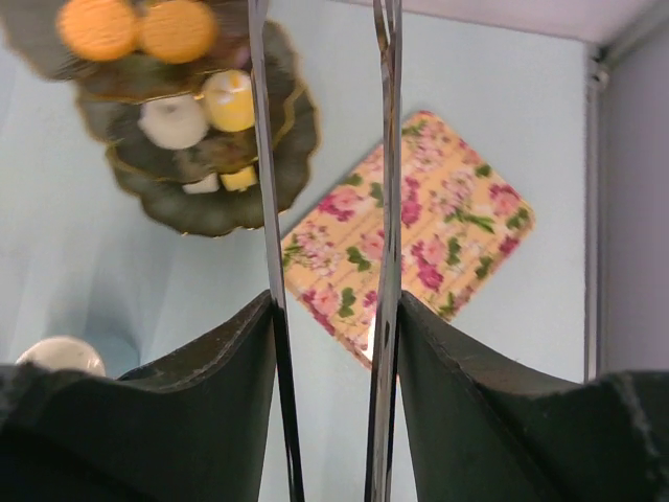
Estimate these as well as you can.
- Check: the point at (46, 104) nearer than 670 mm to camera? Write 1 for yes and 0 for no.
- 1
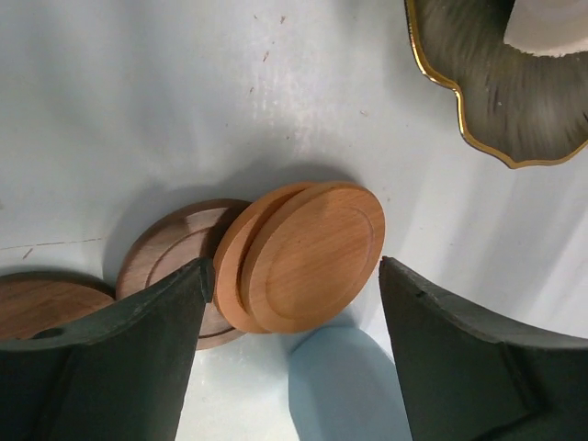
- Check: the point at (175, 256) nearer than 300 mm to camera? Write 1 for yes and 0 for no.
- 1
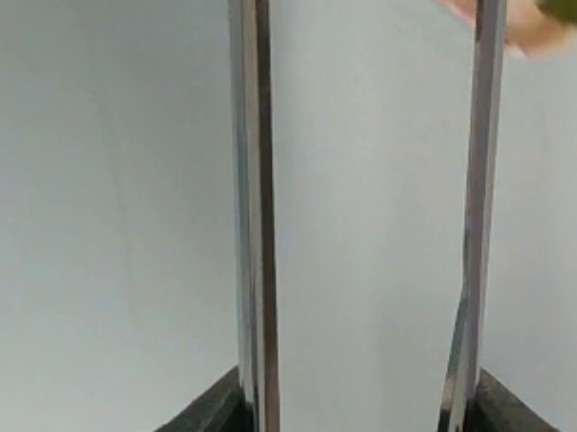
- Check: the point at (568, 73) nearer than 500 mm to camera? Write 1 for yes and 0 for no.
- 1
